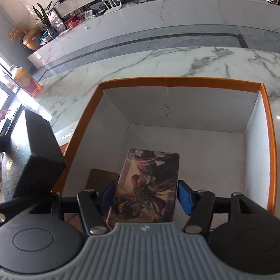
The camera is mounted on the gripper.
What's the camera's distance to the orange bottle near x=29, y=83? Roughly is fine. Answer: It's roughly 0.53 metres from the lens.
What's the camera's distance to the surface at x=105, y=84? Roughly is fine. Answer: It's roughly 0.22 metres from the lens.
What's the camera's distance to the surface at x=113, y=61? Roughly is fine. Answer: It's roughly 0.46 metres from the lens.
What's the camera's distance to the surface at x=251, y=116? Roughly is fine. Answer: It's roughly 0.18 metres from the lens.
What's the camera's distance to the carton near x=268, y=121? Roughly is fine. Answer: It's roughly 0.12 metres from the lens.
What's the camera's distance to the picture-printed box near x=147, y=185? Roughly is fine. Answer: It's roughly 0.13 metres from the lens.
